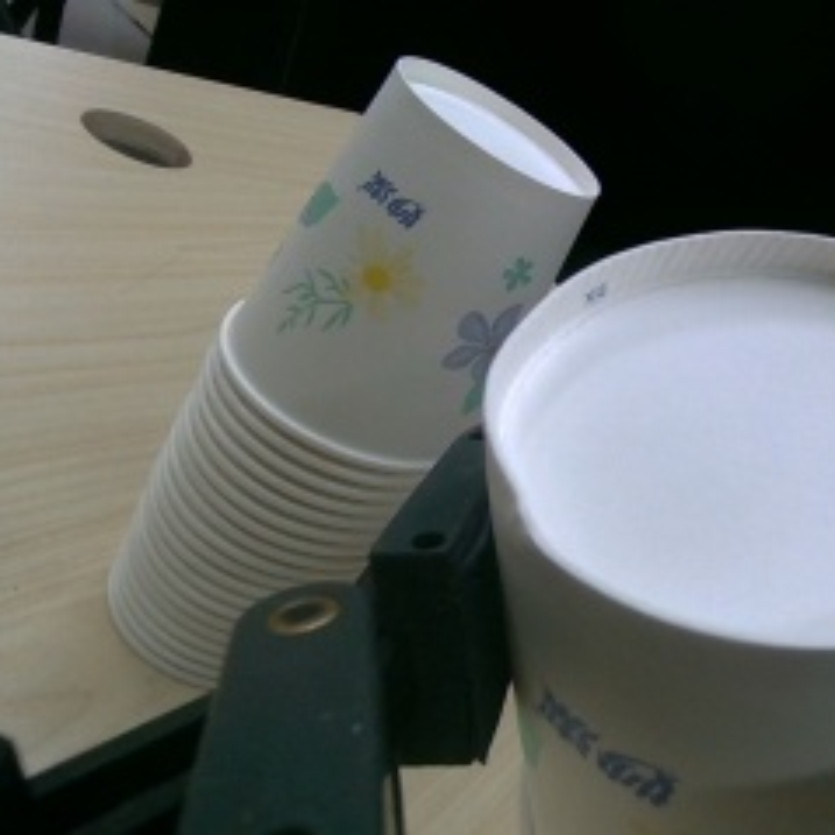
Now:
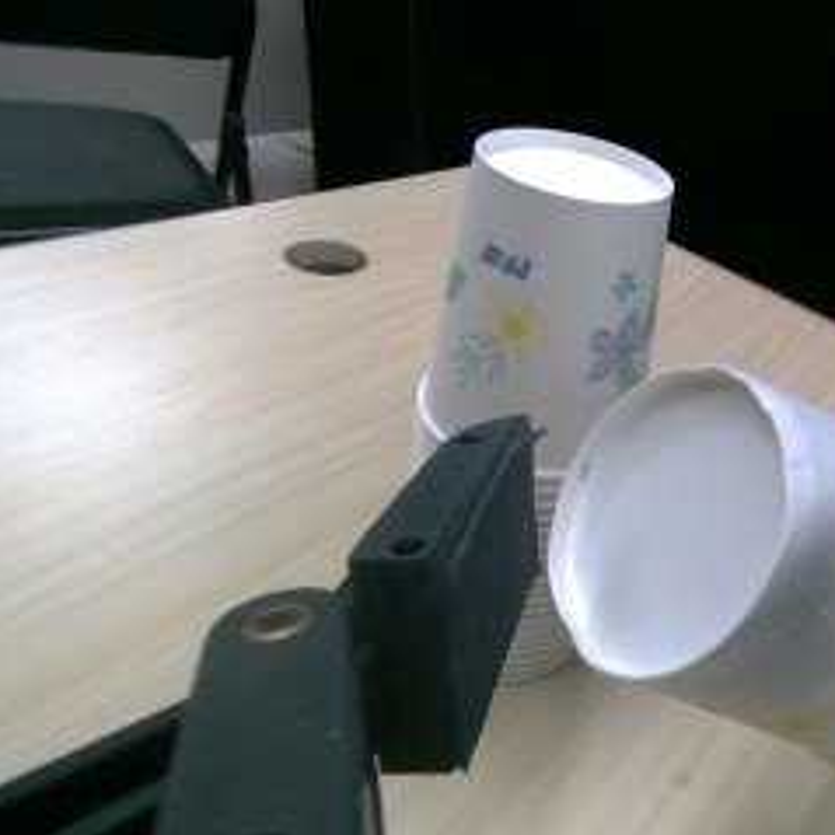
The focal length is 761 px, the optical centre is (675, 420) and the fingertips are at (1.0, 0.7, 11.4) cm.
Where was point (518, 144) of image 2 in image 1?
[438, 84]
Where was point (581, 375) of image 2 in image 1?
[437, 356]
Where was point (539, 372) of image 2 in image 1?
[390, 337]
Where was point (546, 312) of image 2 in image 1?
[421, 273]
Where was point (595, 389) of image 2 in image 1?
[447, 376]
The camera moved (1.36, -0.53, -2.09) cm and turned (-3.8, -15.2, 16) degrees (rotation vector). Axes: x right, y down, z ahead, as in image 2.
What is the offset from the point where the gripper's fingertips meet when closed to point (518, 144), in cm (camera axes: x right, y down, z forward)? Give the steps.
In image 1: (438, 84)
Lens distortion: small
With the camera's turn undone = (438, 84) rotated by (3.8, 15.2, -16) degrees = (555, 94)
Shift in y = 94 − 144 = -50 px
Pixels from centre = 94 − 420 = -326 px
Depth = (focal length × move down − pixels from centre × move ahead) ÷ shift = (761 × (-0.53) − (-326) × (-2.09)) ÷ (-50) = (-403.33 − 681.34) ÷ (-50) = -1084.67 ÷ (-50) = 21.7 cm
Right of the camera = (x − centre x) × depth ÷ focal length = (518 − 675) × 21.7 ÷ 761 = -4.5 cm
Down from the camera = (y − centre y) × depth ÷ focal length = (144 − 420) × 21.7 ÷ 761 = -7.9 cm
Offset = (right, down, depth) − fingertips = (-4.5, -7.9, 21.7) − (1.0, 0.7, 11.4) = (-5.5, -8.6, 10.3) cm
If I closed now, would that point be between the fingertips? no
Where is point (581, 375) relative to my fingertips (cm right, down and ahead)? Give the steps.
In image 1: (437, 356)
Lens distortion: small
With the camera's turn undone = (437, 356) rotated by (3.8, 15.2, -16) degrees = (628, 348)
Shift in x = 628 − 581 = 47 px
Pixels from centre = 628 − 675 = -47 px
Depth = (focal length × move right − pixels from centre × move ahead) ÷ shift = (761 × 1.36 − (-47) × (-2.09)) ÷ 47 = (1034.96 − 98.23) ÷ 47 = 936.73 ÷ 47 = 19.9 cm
Right of the camera = (x − centre x) × depth ÷ focal length = (581 − 675) × 19.9 ÷ 761 = -2.5 cm
Down from the camera = (y − centre y) × depth ÷ focal length = (375 − 420) × 19.9 ÷ 761 = -1.2 cm
Offset = (right, down, depth) − fingertips = (-2.5, -1.2, 19.9) − (1.0, 0.7, 11.4) = (-3.5, -1.9, 8.5) cm
If I closed now, would that point be between the fingertips? no
